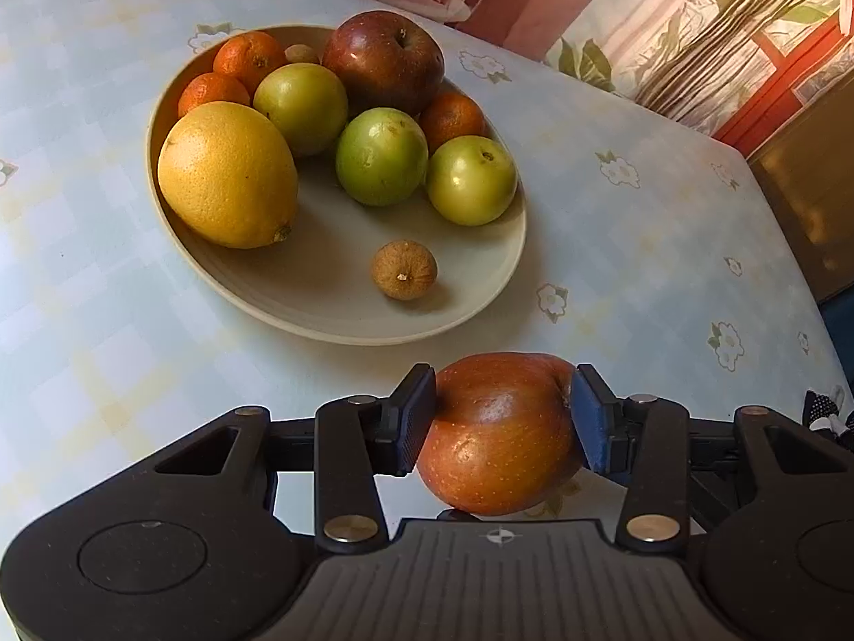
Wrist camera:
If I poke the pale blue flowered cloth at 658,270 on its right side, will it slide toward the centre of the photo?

yes

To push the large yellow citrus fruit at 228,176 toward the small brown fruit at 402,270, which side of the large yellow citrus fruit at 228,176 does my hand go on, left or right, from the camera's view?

left

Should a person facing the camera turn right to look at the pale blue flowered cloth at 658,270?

no

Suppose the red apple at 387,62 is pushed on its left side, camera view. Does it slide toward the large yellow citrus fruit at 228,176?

no

